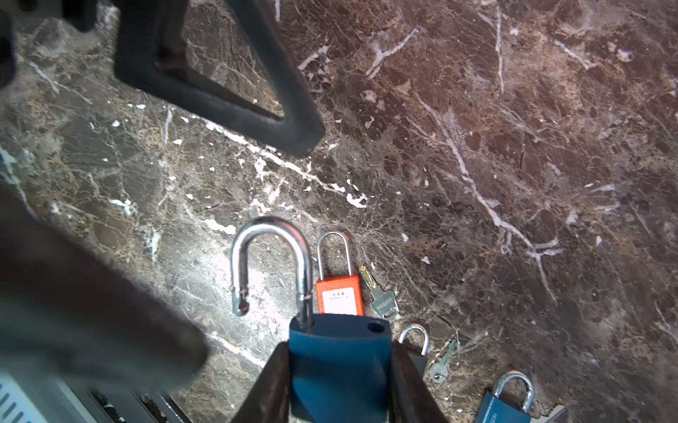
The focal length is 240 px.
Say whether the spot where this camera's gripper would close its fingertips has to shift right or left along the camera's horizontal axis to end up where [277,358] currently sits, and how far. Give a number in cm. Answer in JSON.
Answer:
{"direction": "left", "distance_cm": 1.8}

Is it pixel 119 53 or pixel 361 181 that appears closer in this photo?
pixel 119 53

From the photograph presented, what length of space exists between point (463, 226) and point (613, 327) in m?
0.159

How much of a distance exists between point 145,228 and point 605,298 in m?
0.444

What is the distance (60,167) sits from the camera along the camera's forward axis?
24.2 cm

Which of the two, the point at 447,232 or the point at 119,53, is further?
the point at 447,232

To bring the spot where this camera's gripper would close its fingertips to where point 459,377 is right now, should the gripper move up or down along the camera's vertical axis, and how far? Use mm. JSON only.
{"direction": "down", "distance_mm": 85}

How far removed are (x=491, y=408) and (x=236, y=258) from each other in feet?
0.815

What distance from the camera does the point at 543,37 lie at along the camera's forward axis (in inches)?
9.49

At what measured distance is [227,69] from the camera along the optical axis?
0.246m

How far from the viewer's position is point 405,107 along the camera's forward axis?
0.784 ft

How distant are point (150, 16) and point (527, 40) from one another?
0.322 meters

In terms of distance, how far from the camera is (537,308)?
0.221m

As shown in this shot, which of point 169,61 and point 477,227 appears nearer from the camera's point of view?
point 169,61

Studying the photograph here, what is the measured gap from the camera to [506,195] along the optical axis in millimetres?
230

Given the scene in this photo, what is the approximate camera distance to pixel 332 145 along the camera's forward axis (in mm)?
238

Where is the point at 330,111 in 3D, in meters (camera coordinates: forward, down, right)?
(0.240, -0.102, -0.006)

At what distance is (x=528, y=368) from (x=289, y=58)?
296 mm

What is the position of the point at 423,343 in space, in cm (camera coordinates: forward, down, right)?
(22.1, 10.8, 8.1)

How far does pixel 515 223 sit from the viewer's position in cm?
22.7

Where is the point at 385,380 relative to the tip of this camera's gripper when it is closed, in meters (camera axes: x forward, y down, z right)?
(-0.016, -0.001, 0.017)

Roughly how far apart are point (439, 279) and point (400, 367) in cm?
17.1

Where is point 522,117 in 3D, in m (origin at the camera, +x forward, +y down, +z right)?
(0.235, -0.095, 0.185)

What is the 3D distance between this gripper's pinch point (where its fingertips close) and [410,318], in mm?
152

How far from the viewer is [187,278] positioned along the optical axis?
0.231m
